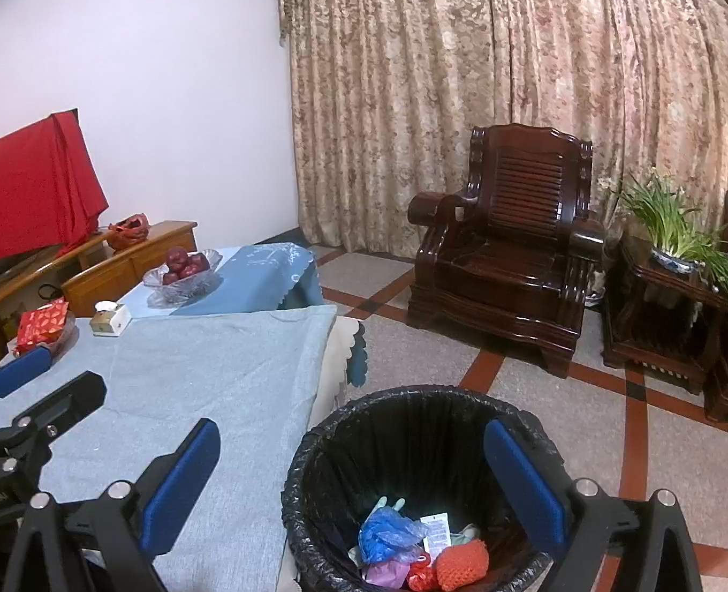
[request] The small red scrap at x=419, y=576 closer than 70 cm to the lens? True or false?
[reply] True
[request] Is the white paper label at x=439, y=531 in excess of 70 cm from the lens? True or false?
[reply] False
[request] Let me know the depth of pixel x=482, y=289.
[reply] ~130 cm
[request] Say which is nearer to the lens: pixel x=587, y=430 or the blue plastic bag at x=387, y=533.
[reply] The blue plastic bag at x=387, y=533
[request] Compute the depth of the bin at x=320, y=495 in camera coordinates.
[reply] ~37 cm
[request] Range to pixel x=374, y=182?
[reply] ~234 cm
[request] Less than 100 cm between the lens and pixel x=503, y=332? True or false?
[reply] False
